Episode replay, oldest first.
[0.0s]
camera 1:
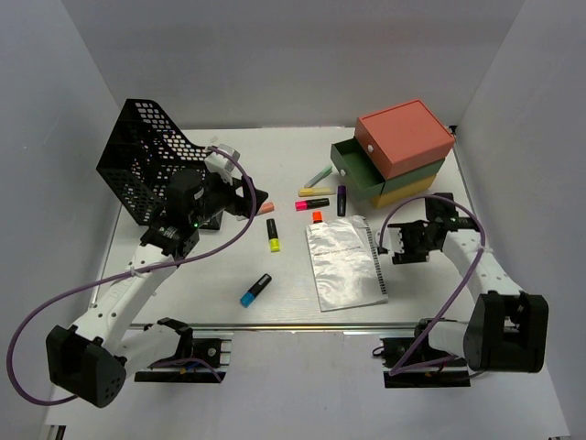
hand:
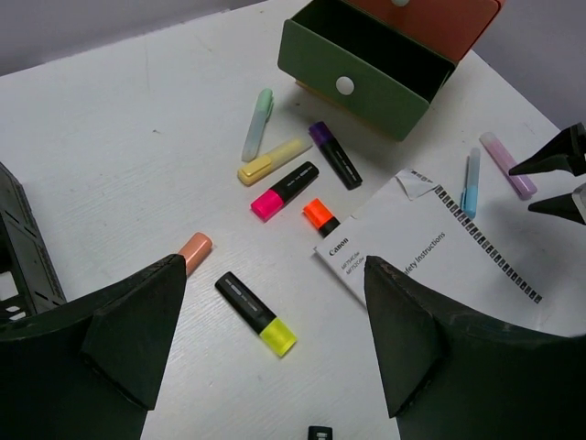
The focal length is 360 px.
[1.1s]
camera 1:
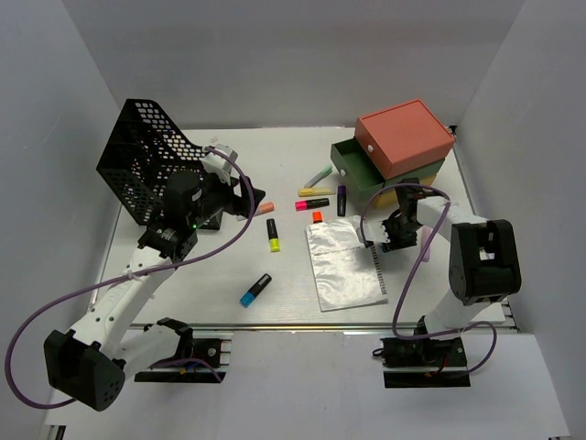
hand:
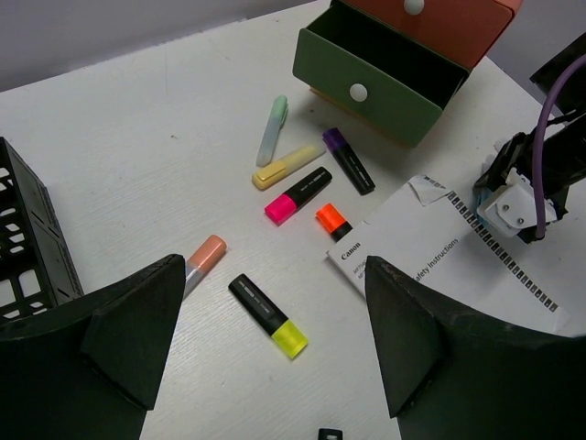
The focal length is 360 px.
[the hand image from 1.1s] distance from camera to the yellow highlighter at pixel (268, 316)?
I'd say 384 mm.
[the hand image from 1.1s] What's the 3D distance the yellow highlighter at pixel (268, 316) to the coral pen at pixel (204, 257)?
96 mm or so.
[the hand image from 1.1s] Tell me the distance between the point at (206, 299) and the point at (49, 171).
I'd say 251 mm.
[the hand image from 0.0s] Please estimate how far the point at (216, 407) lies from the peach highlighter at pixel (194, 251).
It comes to 159 mm.
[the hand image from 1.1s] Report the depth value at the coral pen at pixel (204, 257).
It's about 400 mm away.
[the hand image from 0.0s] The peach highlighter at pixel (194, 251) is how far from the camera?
It's about 393 mm away.
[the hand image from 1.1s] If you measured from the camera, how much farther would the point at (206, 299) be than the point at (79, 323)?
Roughly 320 mm.
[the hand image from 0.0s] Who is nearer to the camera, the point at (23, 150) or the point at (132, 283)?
The point at (132, 283) is closer to the camera.
